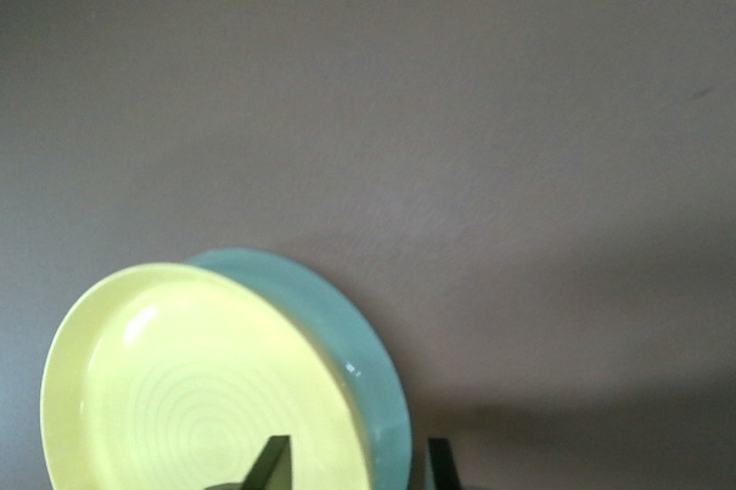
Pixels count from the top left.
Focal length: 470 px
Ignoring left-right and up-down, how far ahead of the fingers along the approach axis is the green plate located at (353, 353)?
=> About 0.055 m, forward only.
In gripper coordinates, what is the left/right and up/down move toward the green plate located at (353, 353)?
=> The gripper should go 0.006 m to the left and 0.026 m up.
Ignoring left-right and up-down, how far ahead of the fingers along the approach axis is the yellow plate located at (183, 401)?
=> About 0.081 m, forward only.
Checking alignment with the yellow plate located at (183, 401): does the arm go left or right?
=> I'm going with left.
